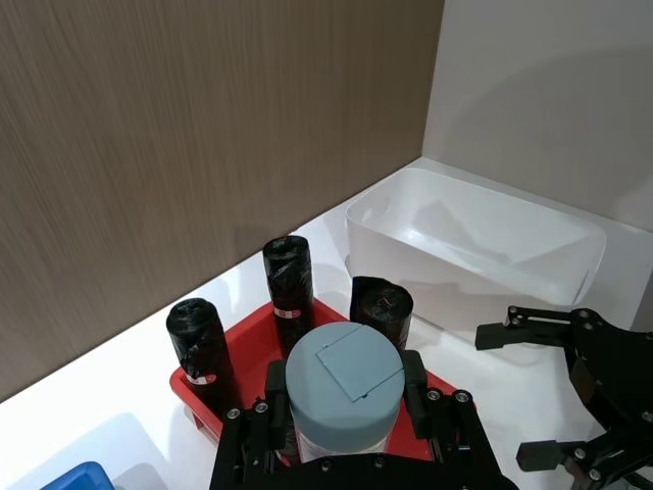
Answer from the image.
Using depth, how far is the surface at column 218, row 387 from the surface at column 348, row 180? In cm, please. A rough figure will do.
Around 50 cm.
Does the camera see the surface at column 32, row 43 at a greater distance than the surface at column 418, row 327? (yes/no)
No.
Give me the depth of the surface at column 348, row 180. In cm, please. A rough figure will do.
Around 78 cm.
camera to the surface at column 202, row 50 distance pls
In cm, please. A rough figure will do.
Around 46 cm.
